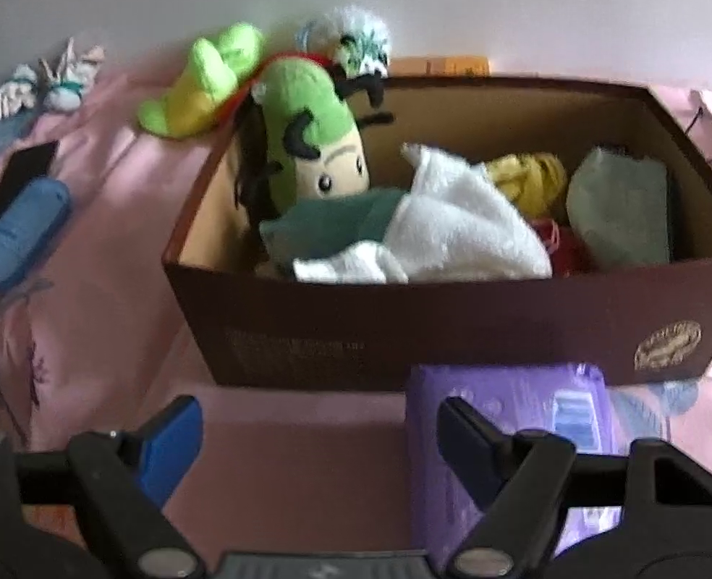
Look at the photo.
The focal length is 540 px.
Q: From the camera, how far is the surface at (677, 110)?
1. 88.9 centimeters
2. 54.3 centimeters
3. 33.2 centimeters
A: 2
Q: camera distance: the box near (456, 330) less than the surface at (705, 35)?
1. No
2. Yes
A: 2
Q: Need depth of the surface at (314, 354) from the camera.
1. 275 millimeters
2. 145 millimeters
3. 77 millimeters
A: 1
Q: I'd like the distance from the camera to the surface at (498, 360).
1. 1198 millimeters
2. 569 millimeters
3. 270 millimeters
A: 3
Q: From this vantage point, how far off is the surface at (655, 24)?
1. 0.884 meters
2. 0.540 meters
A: 2
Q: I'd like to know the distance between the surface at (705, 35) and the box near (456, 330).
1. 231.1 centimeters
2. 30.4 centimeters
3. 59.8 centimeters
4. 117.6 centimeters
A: 3
